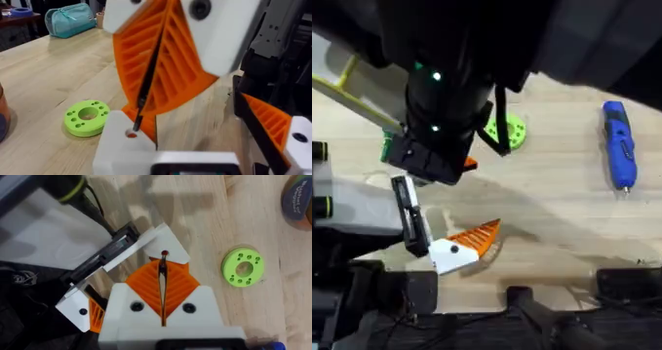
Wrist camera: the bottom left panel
Q: Is the spot at pixel (172, 216) more distant from the camera than 20 cm? (Y/N)
A: Y
Q: Which is more close to camera, the spot at pixel (159, 330) or the spot at pixel (292, 324)?
A: spot at pixel (159, 330)
Q: Looking at this photo, would you say the spot at pixel (180, 248) is nearer to the camera than the spot at pixel (59, 239)? (Y/N)
A: N
Q: What is the distance between the spot at pixel (172, 216) and the small screw at (165, 254), measured point to point? Use cm.
A: 17
Q: The spot at pixel (276, 187) and the spot at pixel (68, 299): which is further from the camera?
A: spot at pixel (276, 187)
Q: Is the separation between the small screw at (165, 254) and the camera under 11 cm? (Y/N)
A: N
